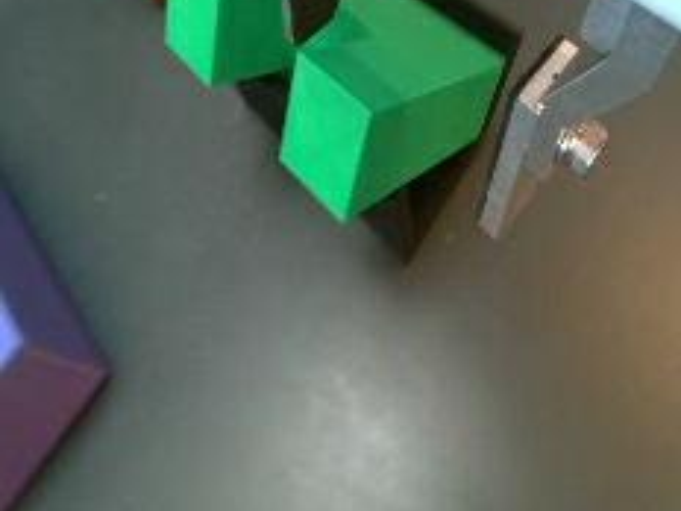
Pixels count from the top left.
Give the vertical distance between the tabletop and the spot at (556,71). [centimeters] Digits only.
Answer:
11.2
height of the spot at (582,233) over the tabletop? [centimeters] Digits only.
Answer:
0.0
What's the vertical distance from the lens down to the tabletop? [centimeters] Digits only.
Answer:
20.1
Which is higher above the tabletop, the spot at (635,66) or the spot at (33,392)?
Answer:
spot at (635,66)
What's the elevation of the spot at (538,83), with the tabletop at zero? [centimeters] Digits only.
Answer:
11.2
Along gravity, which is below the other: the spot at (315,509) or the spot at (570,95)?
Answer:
spot at (315,509)
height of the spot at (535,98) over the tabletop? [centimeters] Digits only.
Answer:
11.2
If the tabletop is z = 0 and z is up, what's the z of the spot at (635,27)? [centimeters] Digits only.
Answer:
12.9
